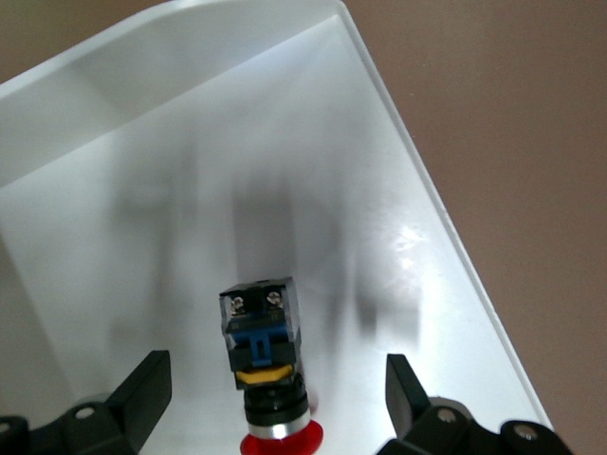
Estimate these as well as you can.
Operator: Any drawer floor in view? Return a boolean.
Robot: true
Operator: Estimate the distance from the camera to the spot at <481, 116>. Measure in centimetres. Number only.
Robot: 32
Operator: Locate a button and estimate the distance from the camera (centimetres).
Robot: <275, 374>, 15 centimeters
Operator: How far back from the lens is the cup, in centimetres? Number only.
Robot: not in the image
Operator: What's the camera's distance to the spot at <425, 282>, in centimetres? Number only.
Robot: 18
